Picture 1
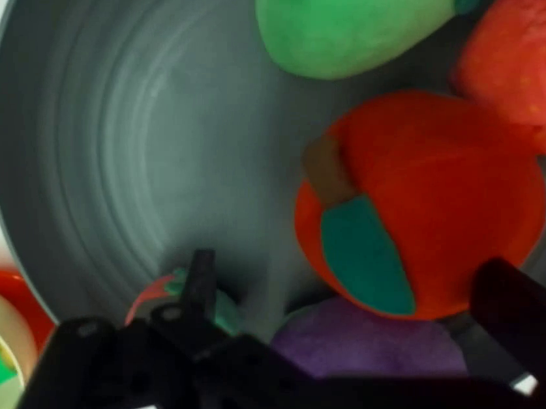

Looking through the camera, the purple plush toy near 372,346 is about 0.18 m away.
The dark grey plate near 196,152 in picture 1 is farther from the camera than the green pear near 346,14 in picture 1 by 0.07 m.
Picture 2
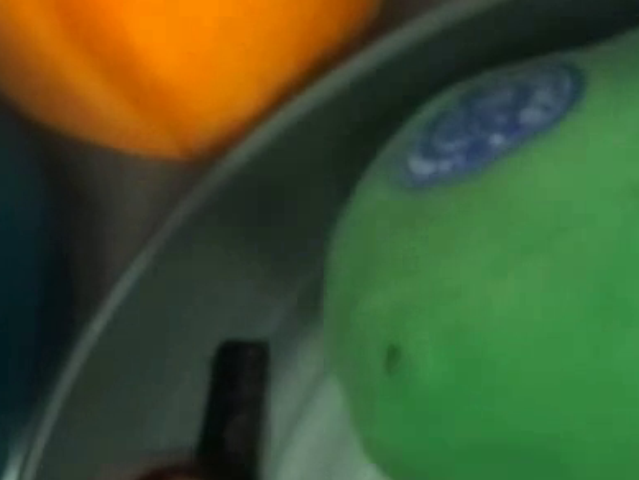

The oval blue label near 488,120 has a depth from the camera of 0.13 m.
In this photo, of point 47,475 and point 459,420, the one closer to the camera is point 459,420.
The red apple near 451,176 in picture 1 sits 0.14 m from the camera.
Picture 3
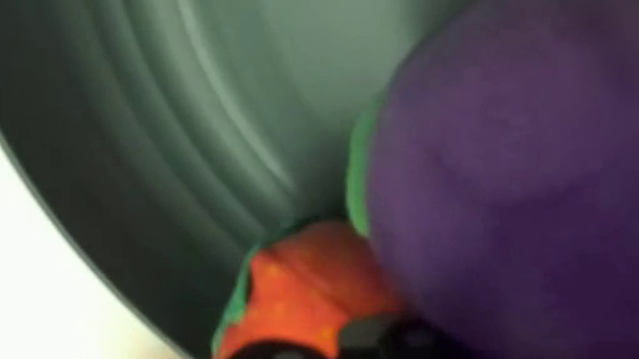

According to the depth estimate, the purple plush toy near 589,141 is 0.12 m from the camera.
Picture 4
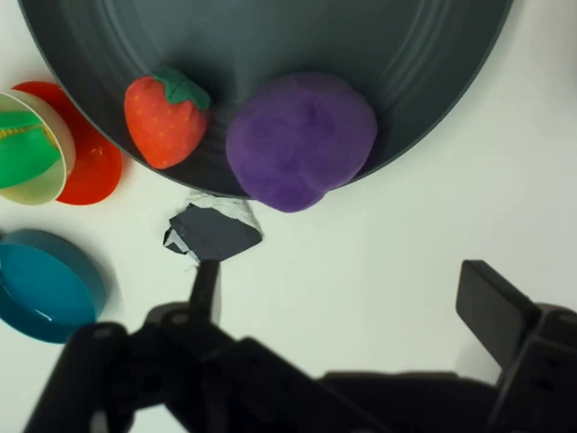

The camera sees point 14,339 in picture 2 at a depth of 0.16 m.
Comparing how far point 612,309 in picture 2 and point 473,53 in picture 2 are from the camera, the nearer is point 612,309 in picture 2.
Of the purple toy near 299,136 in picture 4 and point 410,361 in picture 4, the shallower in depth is the purple toy near 299,136 in picture 4.
